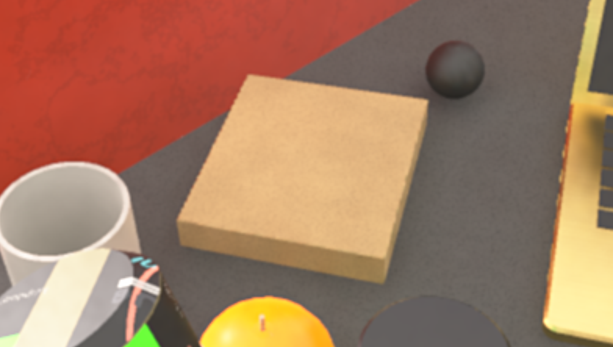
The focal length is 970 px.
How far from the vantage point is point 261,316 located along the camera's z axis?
0.484 meters

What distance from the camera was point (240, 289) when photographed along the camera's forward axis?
1.966 feet

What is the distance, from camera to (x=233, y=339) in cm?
48.9

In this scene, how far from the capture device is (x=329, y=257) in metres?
0.596

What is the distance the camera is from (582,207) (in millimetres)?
628

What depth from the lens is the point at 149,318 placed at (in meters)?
0.272

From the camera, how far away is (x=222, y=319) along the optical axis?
0.505m
